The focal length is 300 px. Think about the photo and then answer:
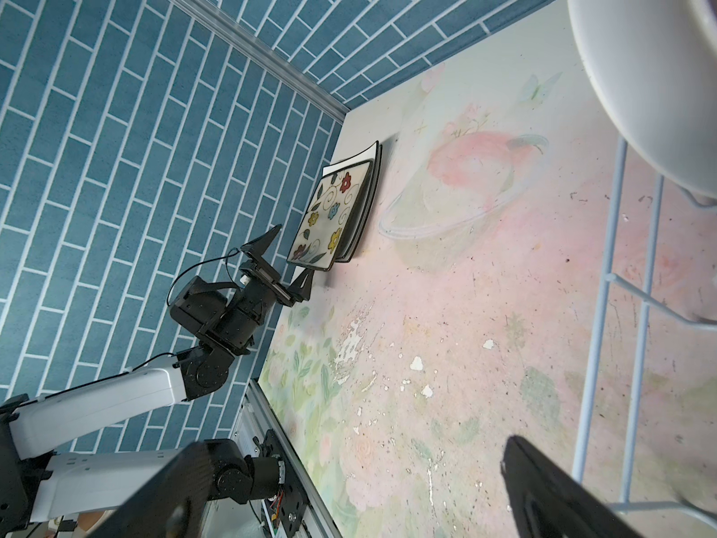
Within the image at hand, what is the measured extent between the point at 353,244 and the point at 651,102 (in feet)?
1.445

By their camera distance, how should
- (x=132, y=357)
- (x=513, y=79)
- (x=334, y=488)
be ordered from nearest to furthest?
(x=513, y=79), (x=334, y=488), (x=132, y=357)

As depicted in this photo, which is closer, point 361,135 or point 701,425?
point 701,425

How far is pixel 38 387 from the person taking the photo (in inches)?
22.84

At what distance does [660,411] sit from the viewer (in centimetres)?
21.8

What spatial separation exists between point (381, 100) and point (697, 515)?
0.714 m

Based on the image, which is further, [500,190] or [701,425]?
[500,190]

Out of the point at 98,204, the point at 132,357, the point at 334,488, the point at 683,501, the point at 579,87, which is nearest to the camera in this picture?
the point at 683,501

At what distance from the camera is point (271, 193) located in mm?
788

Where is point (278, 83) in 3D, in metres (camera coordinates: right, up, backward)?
(-0.201, 0.430, -0.761)

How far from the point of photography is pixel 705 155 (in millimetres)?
166

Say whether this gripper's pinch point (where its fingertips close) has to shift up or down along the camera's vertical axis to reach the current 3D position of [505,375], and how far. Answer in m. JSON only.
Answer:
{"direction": "down", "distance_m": 0.046}

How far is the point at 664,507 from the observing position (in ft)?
0.648

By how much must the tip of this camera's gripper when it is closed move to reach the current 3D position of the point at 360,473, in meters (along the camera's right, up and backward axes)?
(0.004, -0.214, -0.322)

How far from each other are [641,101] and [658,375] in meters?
0.179

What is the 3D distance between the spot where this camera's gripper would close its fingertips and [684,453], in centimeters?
25.1

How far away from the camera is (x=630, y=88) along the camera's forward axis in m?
0.161

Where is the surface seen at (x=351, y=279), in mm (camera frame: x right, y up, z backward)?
(-14, -20, -573)

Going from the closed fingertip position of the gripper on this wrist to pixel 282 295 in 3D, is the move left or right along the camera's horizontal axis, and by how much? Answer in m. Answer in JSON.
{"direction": "left", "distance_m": 0.123}

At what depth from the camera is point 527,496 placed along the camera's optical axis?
0.257ft

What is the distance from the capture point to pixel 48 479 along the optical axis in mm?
351

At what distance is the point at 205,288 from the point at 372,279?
26.4 centimetres

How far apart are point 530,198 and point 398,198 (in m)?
0.225

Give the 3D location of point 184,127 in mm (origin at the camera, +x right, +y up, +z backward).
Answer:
(-387, 291, -666)

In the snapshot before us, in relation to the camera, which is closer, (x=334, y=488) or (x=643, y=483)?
(x=643, y=483)

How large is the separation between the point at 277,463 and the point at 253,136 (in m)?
0.679

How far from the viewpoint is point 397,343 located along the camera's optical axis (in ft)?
1.418
